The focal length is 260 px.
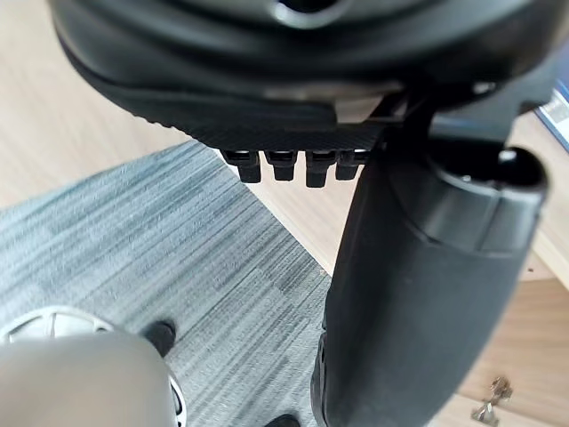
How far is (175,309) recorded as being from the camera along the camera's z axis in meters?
0.556

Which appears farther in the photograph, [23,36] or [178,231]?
[178,231]

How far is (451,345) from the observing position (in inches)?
2.04

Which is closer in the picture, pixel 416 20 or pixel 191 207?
pixel 416 20

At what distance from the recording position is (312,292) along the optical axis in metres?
0.651

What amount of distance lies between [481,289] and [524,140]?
307 millimetres

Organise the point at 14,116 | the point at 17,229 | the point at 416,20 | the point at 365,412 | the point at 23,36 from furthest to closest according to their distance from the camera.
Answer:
the point at 17,229 > the point at 14,116 > the point at 23,36 > the point at 365,412 > the point at 416,20

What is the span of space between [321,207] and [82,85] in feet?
1.576

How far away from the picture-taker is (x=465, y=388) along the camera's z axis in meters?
0.583

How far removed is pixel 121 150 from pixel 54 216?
19.6 cm

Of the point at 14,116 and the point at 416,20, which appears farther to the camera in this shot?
the point at 14,116

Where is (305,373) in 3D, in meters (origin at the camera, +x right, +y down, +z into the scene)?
(0.021, 0.330, 0.601)

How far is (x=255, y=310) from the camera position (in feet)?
1.974

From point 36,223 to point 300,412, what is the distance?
663 mm

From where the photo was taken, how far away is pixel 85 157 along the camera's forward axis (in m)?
0.468

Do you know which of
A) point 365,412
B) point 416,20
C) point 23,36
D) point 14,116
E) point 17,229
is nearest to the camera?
point 416,20

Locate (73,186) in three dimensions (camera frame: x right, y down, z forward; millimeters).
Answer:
(-462, -84, 552)

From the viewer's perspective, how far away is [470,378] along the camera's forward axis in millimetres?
588

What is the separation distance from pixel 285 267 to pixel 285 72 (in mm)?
616

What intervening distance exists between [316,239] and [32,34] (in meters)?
0.543

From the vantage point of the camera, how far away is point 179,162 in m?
0.630

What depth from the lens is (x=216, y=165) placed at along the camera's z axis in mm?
657

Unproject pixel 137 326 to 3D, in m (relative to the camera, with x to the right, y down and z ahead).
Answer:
(-0.315, 0.198, 0.528)
